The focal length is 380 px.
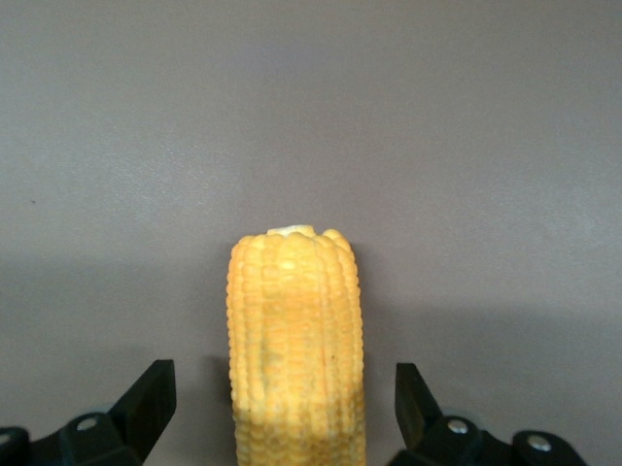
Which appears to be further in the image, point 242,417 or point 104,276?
point 104,276

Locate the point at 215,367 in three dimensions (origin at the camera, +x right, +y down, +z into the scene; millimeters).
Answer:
(-45, 61, 171)

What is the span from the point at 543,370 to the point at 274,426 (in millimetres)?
121

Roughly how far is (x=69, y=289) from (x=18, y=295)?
0.98 inches

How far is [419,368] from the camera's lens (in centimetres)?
16.7

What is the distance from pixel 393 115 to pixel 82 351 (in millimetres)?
182

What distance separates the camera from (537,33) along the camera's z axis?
171 millimetres

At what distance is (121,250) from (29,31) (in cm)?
11.8

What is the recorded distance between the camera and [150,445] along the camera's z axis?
12.6cm

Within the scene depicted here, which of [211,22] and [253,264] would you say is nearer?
[253,264]

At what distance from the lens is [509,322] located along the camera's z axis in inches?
6.54

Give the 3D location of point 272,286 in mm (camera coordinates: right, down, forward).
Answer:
(-14, 18, 130)

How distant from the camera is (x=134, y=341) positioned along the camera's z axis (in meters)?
0.173

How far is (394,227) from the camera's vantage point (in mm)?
170

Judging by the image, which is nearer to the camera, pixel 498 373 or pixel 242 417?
pixel 242 417

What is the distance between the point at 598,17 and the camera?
6.70 inches

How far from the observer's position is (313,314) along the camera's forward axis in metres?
0.129

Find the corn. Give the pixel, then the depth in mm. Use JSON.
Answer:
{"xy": [293, 340], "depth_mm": 127}
